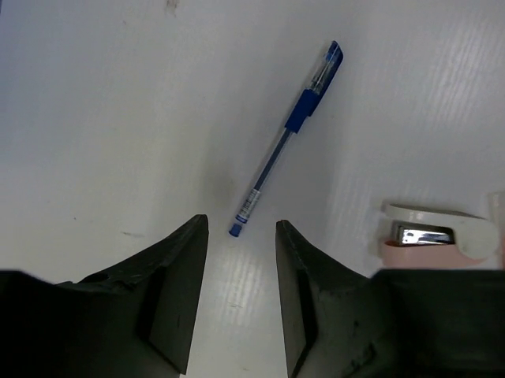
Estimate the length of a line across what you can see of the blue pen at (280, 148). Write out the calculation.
True span ≈ 14.8 cm
Edges: (231, 234), (340, 47)
Span in the image = √((340 - 231)² + (234 - 47)²) = 216 px
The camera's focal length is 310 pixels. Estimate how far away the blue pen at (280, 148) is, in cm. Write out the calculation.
Depth = focal length × true span / span in the image = 310 × 14.8 / 216 = 21.2 cm
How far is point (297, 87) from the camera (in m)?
0.215
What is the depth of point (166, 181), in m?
0.227
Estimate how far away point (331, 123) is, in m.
0.215
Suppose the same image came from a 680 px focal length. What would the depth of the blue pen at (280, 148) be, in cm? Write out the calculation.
Depth = focal length × true span / span in the image = 680 × 14.8 / 216 = 46.6 cm
